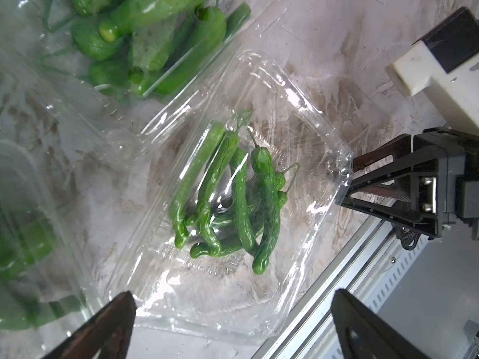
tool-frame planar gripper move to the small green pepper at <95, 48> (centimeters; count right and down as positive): [-8.4, -10.2]
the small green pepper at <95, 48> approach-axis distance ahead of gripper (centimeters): 8.1
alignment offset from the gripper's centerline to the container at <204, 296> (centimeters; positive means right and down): [-3.0, 9.8]
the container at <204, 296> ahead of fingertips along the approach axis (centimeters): 7.3
